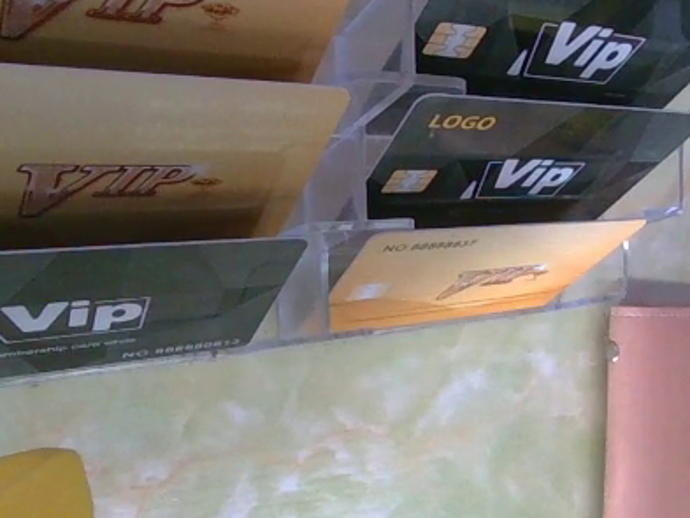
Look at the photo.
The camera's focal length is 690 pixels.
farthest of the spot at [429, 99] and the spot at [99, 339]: The spot at [99, 339].
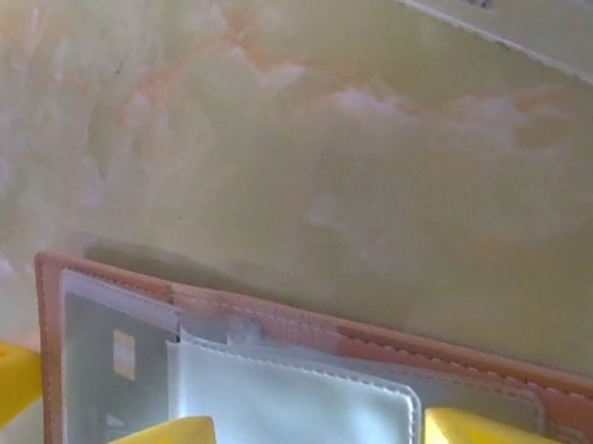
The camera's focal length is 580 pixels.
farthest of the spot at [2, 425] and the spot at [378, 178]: The spot at [2, 425].
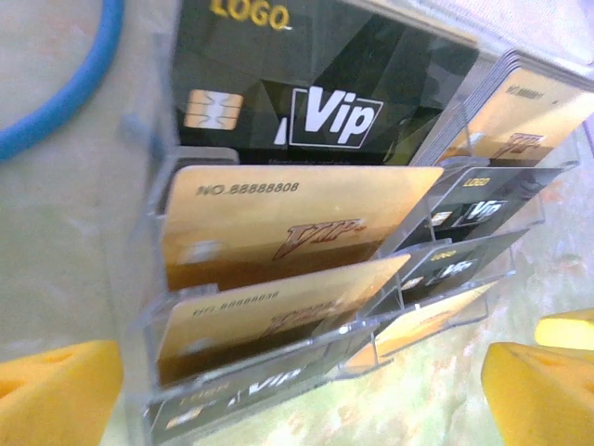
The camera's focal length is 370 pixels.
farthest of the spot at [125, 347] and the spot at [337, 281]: The spot at [125, 347].
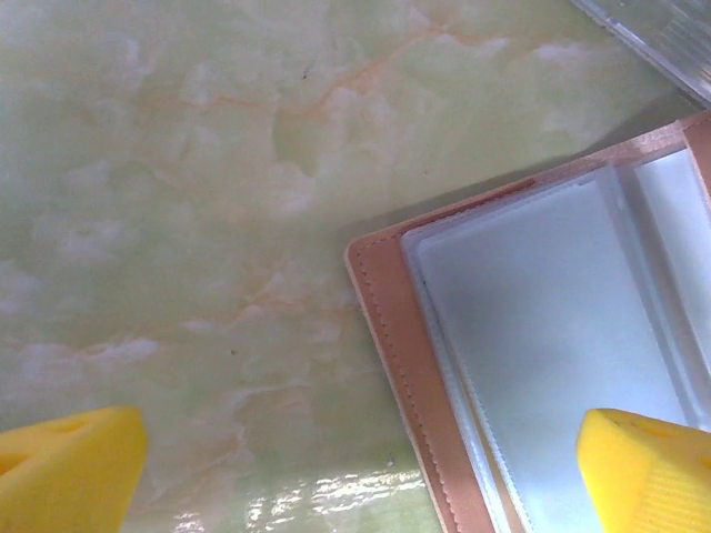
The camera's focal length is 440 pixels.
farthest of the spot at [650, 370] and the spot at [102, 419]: The spot at [650, 370].
